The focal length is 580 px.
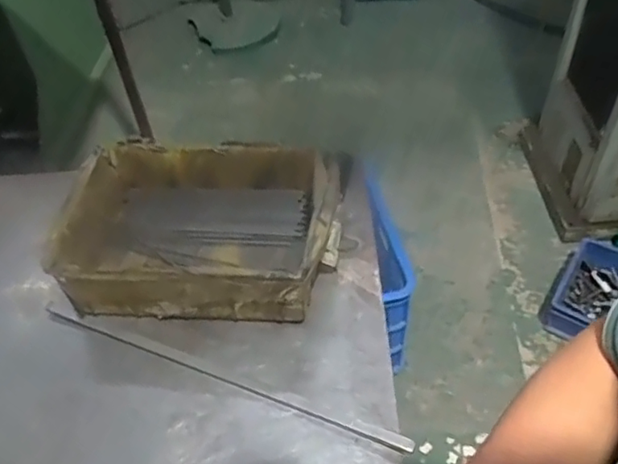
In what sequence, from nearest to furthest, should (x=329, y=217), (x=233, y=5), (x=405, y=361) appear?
(x=329, y=217)
(x=405, y=361)
(x=233, y=5)

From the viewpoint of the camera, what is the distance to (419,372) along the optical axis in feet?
4.093

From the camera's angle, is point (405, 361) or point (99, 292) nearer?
point (99, 292)

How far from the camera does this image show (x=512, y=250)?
1441mm

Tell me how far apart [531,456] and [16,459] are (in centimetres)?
39.2

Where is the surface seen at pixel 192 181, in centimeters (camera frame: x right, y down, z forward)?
(-12.6, -5.4, 62.4)

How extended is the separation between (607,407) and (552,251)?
3.768 feet

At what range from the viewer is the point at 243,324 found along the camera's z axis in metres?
0.539

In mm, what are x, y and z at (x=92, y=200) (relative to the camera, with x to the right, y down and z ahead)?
(-218, -32, 582)

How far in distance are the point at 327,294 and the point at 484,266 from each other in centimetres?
94.7

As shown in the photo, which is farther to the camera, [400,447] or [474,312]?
[474,312]

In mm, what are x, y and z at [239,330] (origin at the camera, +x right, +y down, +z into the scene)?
(-65, 92, 537)

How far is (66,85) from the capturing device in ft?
5.950

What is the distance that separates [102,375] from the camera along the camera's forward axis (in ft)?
1.664

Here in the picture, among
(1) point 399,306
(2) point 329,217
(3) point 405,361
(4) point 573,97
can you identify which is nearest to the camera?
(2) point 329,217

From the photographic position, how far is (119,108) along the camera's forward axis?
193.5 cm

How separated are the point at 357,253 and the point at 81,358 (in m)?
0.279

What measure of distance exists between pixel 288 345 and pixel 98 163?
0.277 m

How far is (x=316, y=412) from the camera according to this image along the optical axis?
18.74 inches

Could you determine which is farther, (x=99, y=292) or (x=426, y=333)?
(x=426, y=333)

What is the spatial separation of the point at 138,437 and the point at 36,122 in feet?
5.127

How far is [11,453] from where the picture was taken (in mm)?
469

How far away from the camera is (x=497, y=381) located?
1.238m
